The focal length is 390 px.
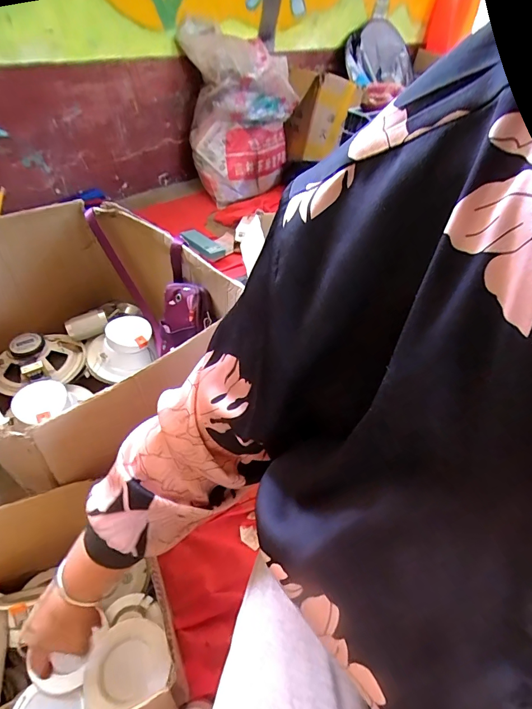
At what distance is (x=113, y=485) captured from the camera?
0.36 metres

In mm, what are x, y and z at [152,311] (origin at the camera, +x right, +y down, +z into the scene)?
(-336, -128, 1142)

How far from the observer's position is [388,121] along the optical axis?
0.560 ft

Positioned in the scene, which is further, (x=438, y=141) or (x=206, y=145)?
(x=206, y=145)

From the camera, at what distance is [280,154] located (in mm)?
1856

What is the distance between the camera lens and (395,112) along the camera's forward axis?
169 millimetres

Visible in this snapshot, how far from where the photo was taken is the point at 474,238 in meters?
0.15

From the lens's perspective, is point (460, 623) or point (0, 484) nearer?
point (460, 623)

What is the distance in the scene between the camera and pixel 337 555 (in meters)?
0.20

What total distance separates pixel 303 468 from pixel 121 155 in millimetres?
1824

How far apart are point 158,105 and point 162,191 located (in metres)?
0.38

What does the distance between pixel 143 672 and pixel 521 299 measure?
1.973 feet

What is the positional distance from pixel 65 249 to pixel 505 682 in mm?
1025

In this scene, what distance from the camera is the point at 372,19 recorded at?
2213mm

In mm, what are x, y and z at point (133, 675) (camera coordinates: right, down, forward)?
(-167, 404, 487)

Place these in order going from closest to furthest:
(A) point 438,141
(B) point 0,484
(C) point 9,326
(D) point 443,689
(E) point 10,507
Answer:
(A) point 438,141
(D) point 443,689
(E) point 10,507
(B) point 0,484
(C) point 9,326

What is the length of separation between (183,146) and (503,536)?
78.76 inches

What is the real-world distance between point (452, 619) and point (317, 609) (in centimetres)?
6.7

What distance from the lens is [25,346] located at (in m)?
0.85

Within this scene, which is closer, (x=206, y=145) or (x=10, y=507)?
(x=10, y=507)

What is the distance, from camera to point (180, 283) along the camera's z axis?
0.78m

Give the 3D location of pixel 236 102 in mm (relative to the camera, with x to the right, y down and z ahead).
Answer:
(-121, -1014, 1558)

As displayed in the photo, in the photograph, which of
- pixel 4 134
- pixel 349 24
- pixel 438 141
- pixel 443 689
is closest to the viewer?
pixel 438 141
